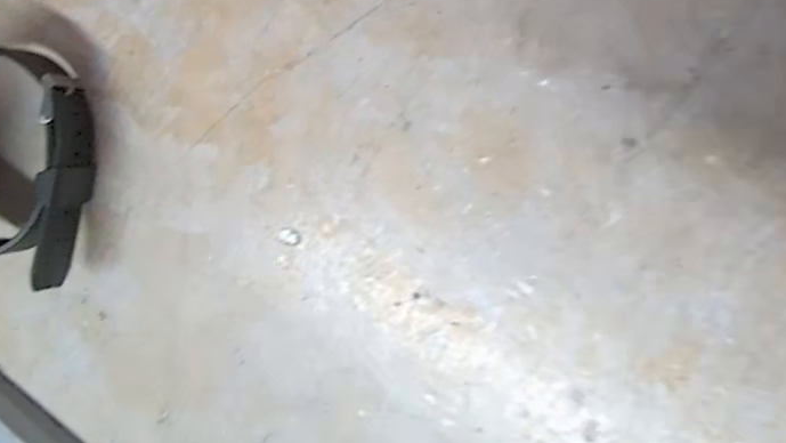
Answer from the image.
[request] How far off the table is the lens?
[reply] 22.2 cm.
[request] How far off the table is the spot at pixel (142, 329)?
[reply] 0.0 cm.
